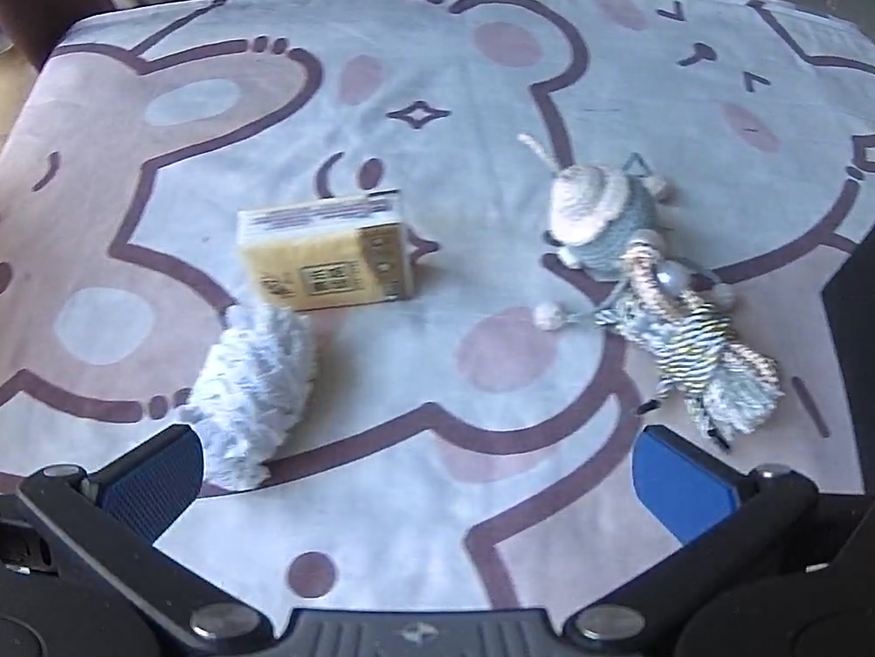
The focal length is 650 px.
**Question:** Tell me how far it is between the cartoon-print cloth at [455, 467] and the small yellow carton at [334, 251]. Report lengths in centimeters. Roughly is fine. Use a full sentence.
**Answer:** The vector from the cartoon-print cloth at [455, 467] to the small yellow carton at [334, 251] has a length of 11cm.

**Question:** How far should the jaws open to grab the small yellow carton? Report lengths in centimeters. Roughly is fine. Use a full sentence.
**Answer:** From the image, the width of the small yellow carton is estimated at 7cm.

**Question:** What's the camera depth reading for the small yellow carton? Report lengths in centimeters. Roughly is fine. Use a full sentence.
**Answer:** The small yellow carton appears at a camera distance of 28cm.

